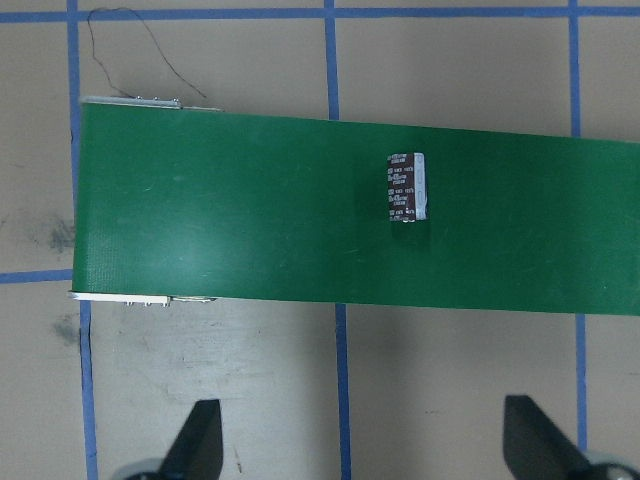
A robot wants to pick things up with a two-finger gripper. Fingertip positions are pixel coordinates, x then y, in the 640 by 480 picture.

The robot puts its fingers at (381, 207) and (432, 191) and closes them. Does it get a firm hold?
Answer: Yes

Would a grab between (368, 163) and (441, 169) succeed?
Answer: Yes

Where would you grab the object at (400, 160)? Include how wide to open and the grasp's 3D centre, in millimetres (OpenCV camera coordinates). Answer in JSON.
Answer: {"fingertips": [[380, 189], [432, 188]], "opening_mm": 43, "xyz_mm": [67, -42, 380]}

